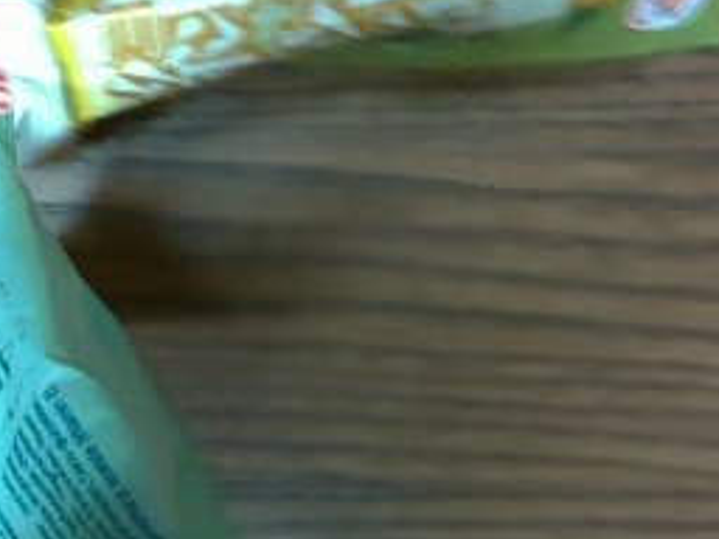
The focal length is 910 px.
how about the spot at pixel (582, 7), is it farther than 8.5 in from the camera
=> No
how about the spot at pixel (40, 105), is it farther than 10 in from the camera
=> No
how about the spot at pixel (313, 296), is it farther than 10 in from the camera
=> No
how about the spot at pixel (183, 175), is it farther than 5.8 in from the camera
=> Yes
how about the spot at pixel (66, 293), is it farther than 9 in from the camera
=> No
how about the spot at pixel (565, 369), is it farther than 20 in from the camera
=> No
